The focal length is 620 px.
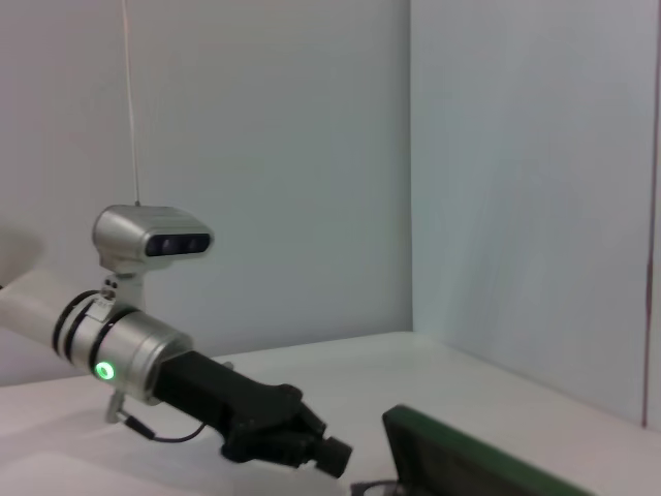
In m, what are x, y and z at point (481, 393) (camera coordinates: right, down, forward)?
(0.159, 0.158, 0.691)

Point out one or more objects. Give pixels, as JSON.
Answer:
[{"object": "case lid", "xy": [464, 456]}]

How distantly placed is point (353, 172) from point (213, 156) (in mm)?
202

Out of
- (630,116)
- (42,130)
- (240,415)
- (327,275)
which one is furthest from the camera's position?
(327,275)

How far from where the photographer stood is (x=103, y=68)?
2.348ft

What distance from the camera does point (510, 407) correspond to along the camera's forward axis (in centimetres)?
65.3

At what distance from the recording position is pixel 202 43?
755 millimetres

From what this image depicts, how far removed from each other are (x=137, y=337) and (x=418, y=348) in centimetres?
49.0

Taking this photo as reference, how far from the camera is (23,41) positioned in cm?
67.7

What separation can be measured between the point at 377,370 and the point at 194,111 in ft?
1.279

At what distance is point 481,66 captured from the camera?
2.397 feet

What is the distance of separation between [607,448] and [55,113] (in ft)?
2.174

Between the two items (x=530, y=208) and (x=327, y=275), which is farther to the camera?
(x=327, y=275)

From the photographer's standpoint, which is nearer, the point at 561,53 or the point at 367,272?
the point at 561,53

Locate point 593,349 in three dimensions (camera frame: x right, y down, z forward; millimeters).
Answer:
(253, 99, 623)

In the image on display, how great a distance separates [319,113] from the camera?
84.2 centimetres

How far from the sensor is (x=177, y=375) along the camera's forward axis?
1.414 feet

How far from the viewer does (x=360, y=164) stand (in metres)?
0.887
